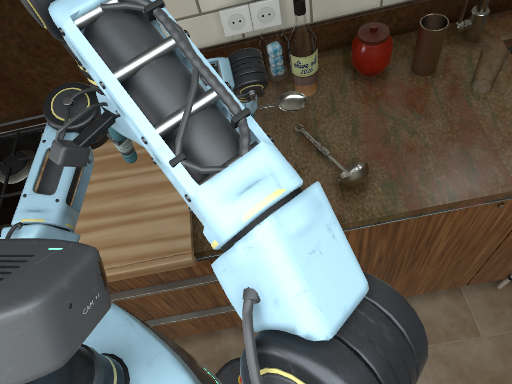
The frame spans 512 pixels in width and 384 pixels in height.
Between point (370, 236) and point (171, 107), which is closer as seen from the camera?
point (171, 107)

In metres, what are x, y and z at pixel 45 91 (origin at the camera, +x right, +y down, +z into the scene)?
(-0.654, -0.312, 1.250)

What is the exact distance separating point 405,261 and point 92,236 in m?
0.92

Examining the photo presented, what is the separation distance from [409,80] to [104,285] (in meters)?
1.07

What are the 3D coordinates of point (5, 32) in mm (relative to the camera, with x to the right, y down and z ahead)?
(-669, -426, 1074)

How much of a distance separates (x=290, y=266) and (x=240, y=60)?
0.57 m

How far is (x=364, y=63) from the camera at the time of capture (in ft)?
3.69

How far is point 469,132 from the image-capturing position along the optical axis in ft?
3.34

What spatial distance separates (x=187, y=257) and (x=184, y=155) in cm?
75.2

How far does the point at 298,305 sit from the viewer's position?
0.680ft

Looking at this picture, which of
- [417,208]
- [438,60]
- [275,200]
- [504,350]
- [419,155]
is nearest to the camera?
[275,200]

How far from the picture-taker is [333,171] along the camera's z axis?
1.02 m

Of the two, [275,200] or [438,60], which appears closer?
[275,200]

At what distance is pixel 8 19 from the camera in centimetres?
104.6

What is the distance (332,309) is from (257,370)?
0.171 ft

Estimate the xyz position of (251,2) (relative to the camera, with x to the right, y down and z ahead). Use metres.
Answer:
(-0.012, -0.523, 1.110)

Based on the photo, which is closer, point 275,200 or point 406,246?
point 275,200

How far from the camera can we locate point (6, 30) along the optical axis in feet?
3.51

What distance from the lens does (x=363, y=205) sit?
0.96 m

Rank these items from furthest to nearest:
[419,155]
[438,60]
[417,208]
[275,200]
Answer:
[438,60] → [419,155] → [417,208] → [275,200]

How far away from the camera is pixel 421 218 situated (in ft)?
3.35

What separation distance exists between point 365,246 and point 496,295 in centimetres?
90.1

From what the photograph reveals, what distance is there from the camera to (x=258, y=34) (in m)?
1.20
